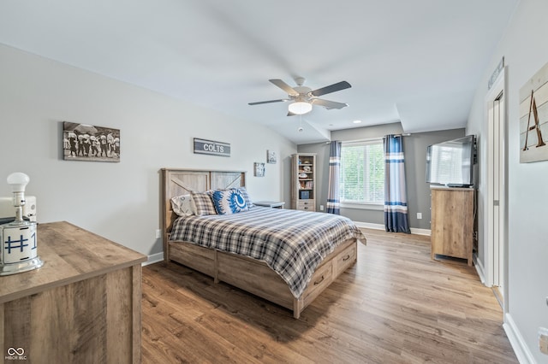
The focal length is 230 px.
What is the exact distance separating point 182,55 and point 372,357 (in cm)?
306

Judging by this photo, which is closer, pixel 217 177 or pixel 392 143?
pixel 217 177

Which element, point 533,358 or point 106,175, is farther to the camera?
point 106,175

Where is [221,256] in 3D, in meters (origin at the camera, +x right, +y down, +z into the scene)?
(-0.60, 0.86, 2.61)

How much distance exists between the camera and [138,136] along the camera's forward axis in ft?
10.1

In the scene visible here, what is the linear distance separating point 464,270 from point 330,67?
3.09m

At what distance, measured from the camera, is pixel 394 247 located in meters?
3.93

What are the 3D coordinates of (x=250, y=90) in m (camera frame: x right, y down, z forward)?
(-0.33, -1.30, 3.22)

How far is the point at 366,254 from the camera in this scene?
3600 millimetres

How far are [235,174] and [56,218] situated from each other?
8.67ft

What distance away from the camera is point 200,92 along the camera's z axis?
3.32 meters

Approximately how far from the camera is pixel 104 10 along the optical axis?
1734mm

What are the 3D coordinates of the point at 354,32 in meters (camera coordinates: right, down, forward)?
(0.69, -1.28, 1.96)

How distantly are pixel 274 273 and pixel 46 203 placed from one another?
2443 millimetres

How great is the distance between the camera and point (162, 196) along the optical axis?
10.9ft

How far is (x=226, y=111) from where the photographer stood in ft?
13.8

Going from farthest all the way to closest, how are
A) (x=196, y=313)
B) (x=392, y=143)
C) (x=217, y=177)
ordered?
(x=392, y=143) → (x=217, y=177) → (x=196, y=313)

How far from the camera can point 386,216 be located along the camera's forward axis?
5.03m

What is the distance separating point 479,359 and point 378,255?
2.00m

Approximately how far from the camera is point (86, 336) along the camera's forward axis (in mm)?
812

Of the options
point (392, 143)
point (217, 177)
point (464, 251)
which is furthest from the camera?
point (392, 143)

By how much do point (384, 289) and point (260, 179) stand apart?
10.9 ft

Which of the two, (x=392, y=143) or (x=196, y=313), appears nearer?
(x=196, y=313)
